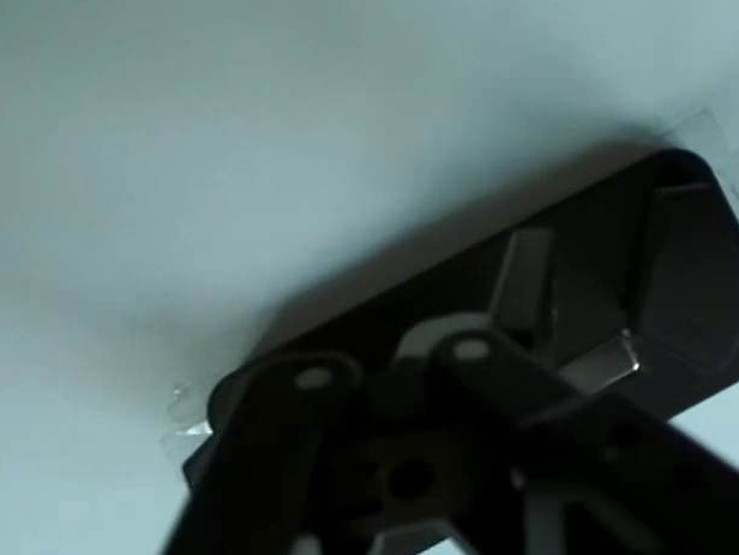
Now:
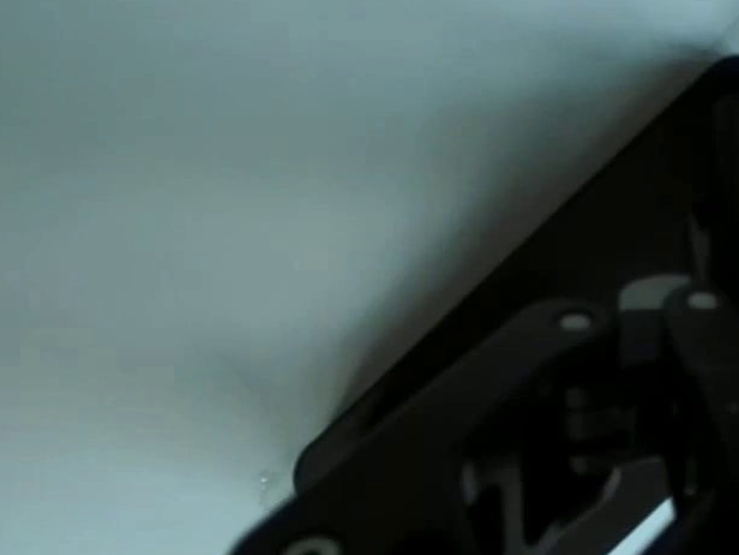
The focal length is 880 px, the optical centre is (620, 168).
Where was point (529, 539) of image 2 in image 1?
on the gripper
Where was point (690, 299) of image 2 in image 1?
on the gripper
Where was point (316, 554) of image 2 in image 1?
on the gripper
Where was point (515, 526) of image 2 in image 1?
on the gripper
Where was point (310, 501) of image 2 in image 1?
on the gripper
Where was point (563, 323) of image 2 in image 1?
on the gripper
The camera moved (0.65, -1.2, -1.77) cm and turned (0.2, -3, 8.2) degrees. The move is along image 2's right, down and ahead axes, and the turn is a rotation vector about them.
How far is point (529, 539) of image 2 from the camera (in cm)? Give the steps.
Match in image 1: it moves with the camera, so can't triangulate
Depth: about 11.1 cm
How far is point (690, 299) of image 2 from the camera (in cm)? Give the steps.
Match in image 1: it moves with the camera, so can't triangulate
Depth: about 12.7 cm
